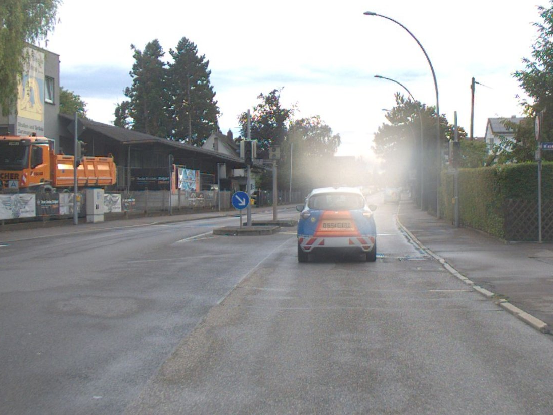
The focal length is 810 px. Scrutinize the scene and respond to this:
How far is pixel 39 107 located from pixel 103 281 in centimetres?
3061

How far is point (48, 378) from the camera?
258 inches

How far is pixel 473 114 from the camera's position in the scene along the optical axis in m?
39.7

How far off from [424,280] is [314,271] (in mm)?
2296

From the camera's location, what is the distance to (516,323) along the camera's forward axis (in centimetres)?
925

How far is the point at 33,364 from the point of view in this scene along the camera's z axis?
7.13 metres

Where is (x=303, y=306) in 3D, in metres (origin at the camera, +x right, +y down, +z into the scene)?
(0.36, 1.22, 10.62)

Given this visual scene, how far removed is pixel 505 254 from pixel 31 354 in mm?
12333

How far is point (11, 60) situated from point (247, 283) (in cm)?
1659

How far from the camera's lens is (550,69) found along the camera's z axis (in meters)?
31.2

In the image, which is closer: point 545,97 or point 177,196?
point 545,97

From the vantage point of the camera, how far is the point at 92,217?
3447 centimetres

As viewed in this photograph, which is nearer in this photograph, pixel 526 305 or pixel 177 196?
pixel 526 305

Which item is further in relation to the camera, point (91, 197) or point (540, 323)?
point (91, 197)

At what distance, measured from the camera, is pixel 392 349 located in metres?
7.76

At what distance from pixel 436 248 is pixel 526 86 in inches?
523

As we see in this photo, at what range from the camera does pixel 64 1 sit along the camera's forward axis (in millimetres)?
28903

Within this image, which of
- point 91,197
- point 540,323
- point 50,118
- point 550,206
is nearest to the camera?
point 540,323

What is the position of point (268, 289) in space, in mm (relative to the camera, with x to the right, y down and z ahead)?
(-123, 1178, 12286)

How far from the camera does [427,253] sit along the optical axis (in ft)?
60.5

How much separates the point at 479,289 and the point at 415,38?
2924 cm

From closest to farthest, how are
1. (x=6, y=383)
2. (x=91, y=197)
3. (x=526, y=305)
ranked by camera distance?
(x=6, y=383) < (x=526, y=305) < (x=91, y=197)

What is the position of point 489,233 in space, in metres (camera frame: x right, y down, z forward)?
(6.47, 0.74, 24.42)
